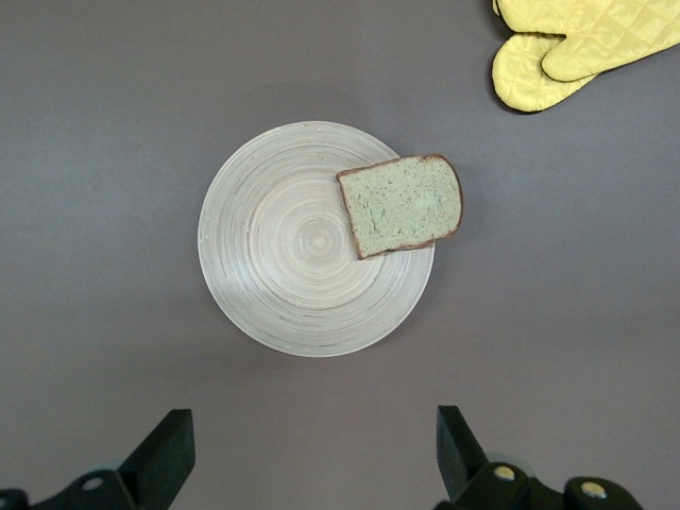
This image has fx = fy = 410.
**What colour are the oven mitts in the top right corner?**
The oven mitts are yellow.

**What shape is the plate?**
Round

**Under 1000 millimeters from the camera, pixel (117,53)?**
Yep

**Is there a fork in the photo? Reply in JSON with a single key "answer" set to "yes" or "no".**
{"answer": "no"}

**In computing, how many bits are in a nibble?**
Four bits

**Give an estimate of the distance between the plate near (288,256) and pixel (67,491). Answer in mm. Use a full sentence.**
distance from the plate near (288,256) to pixel (67,491) is roughly 458 millimeters

